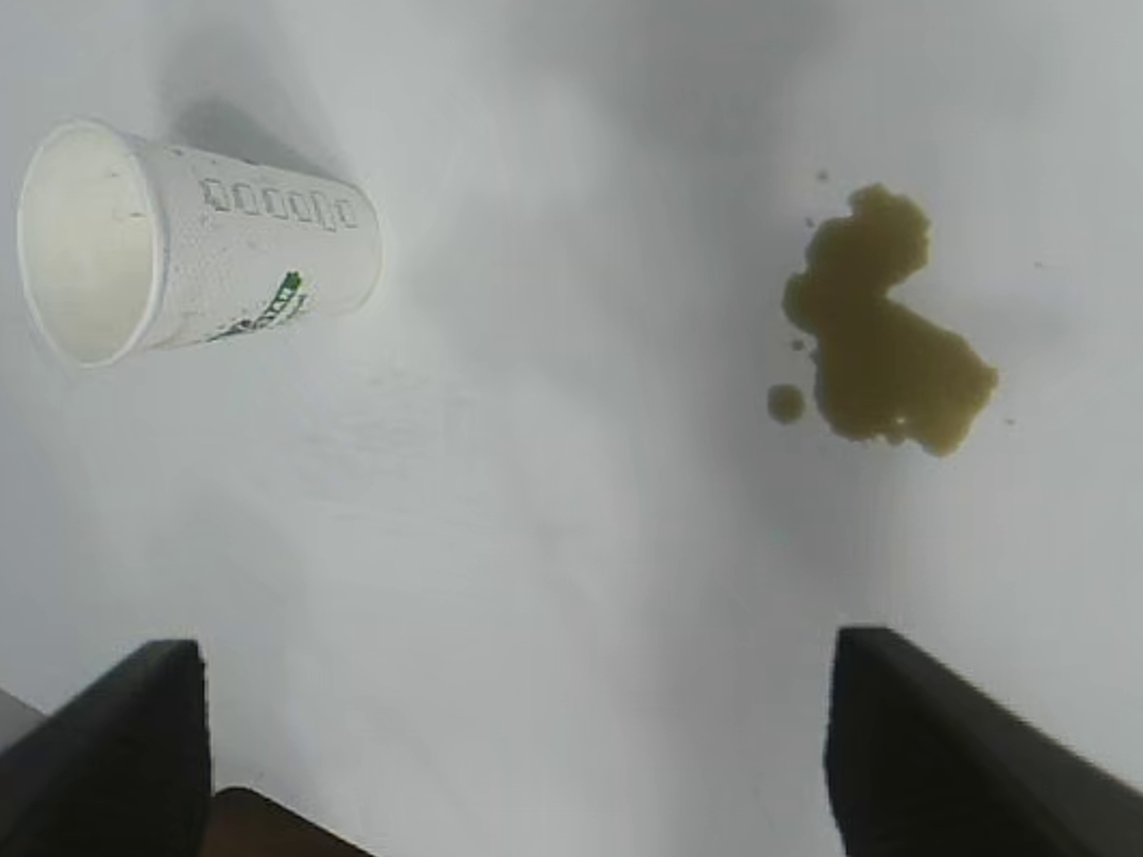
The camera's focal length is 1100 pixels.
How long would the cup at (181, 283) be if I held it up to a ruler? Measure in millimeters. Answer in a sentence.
The object referred to as the cup at (181, 283) is roughly 121mm long.

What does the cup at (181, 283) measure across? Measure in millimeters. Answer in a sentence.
To grasp the cup at (181, 283), the gripper must open about 64mm.

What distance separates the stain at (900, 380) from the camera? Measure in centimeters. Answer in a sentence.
In this image, the depth of the stain at (900, 380) is roughly 30.5cm.

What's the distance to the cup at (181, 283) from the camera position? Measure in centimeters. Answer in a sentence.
The range from the camera to the cup at (181, 283) is 31.6cm.

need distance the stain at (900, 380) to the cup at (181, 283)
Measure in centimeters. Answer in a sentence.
In the real scene, the stain at (900, 380) and the cup at (181, 283) are separated by 20.3cm, point to point.

